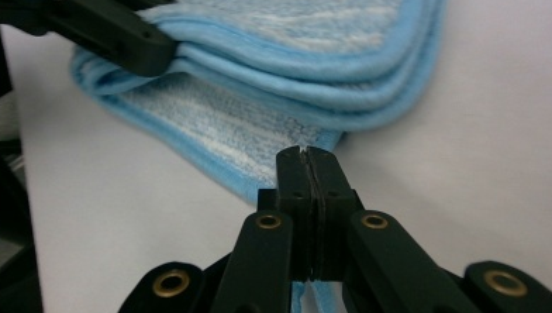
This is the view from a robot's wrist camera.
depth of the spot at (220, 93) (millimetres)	145
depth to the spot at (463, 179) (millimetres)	111
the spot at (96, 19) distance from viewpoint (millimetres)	102
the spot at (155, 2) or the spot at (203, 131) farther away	spot at (203, 131)
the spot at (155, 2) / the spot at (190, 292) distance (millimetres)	117
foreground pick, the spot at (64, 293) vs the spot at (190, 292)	spot at (190, 292)
